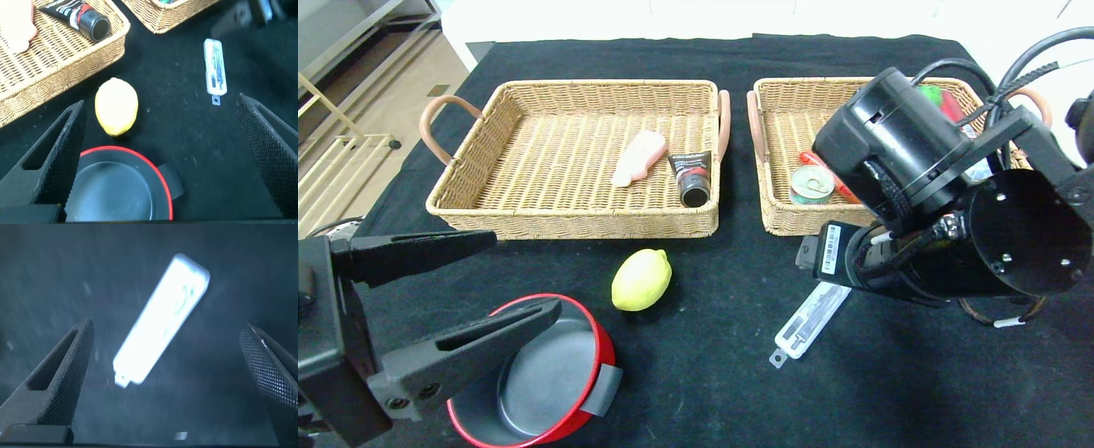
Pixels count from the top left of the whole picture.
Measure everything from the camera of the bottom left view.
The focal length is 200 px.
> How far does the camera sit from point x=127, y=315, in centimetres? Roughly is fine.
20 centimetres
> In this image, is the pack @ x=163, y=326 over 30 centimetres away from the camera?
no
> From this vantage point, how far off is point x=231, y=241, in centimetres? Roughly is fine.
17 centimetres
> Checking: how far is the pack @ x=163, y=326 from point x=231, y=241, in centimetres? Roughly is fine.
9 centimetres
